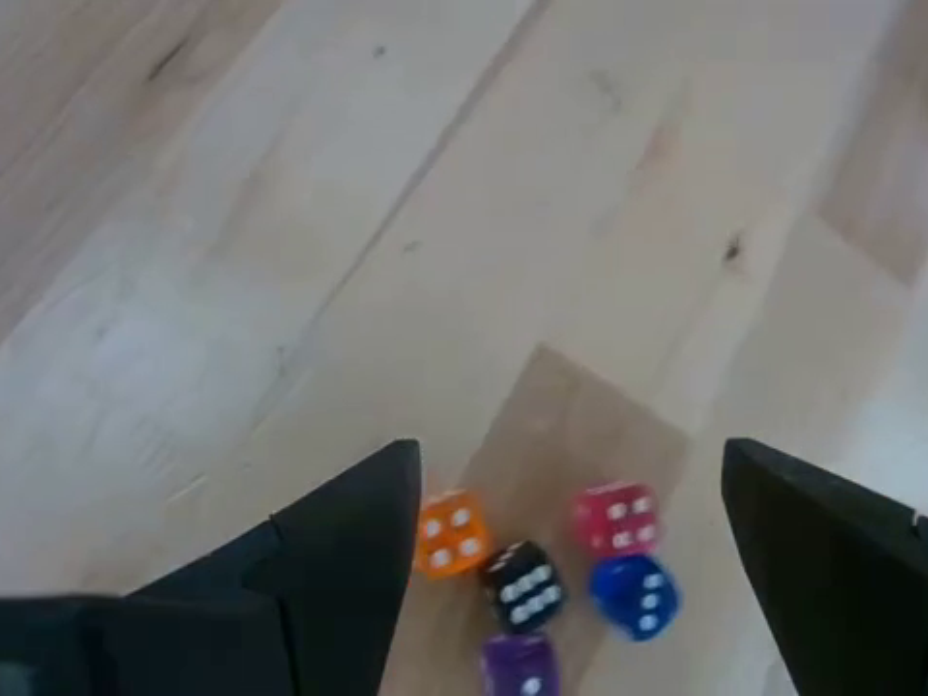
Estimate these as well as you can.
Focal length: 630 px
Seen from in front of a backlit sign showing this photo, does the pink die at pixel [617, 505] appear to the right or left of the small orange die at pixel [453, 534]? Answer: Right
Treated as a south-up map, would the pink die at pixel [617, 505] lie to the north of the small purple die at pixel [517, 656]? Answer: No
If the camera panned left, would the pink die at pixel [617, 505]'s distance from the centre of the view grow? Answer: Yes
